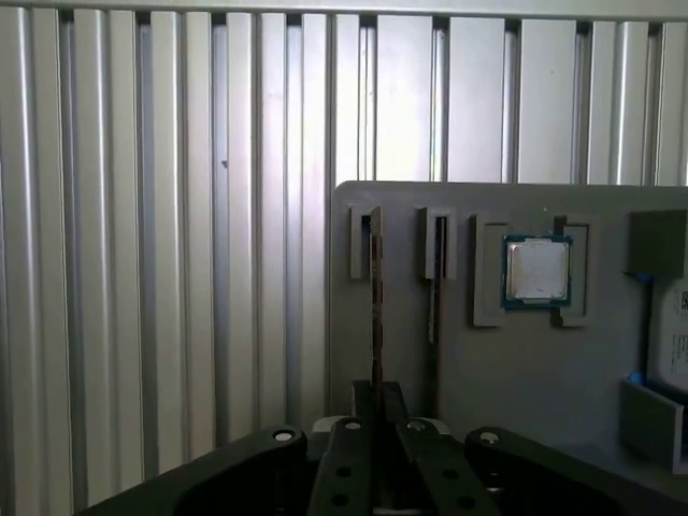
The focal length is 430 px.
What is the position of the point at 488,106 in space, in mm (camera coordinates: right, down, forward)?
(77, -84, 227)

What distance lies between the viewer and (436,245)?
0.21m

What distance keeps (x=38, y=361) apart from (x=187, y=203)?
4.70 inches

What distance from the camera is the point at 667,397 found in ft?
0.69

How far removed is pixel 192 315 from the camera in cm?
23.0

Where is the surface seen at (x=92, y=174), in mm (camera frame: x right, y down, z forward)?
(-134, -47, 224)

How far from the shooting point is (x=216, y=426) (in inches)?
9.24

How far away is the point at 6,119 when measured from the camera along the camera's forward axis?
221 mm

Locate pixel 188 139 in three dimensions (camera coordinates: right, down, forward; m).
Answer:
(-0.083, -0.066, 0.225)

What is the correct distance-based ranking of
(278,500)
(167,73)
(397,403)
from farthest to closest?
1. (167,73)
2. (397,403)
3. (278,500)

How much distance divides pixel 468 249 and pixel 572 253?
0.05 metres

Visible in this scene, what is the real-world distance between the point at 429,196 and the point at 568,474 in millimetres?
155

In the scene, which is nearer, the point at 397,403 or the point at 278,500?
the point at 278,500

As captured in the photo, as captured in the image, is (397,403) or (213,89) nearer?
(397,403)

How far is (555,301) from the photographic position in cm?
21.7

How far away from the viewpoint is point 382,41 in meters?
0.22

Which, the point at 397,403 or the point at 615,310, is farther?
the point at 615,310

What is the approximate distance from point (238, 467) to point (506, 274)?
0.17 meters

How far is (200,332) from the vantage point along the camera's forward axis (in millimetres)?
230

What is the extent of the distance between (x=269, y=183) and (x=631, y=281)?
20.1cm

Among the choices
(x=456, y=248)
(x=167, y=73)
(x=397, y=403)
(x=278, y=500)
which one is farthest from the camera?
(x=167, y=73)

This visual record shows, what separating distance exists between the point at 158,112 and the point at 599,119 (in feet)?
0.78

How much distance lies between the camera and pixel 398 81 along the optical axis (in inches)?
8.88
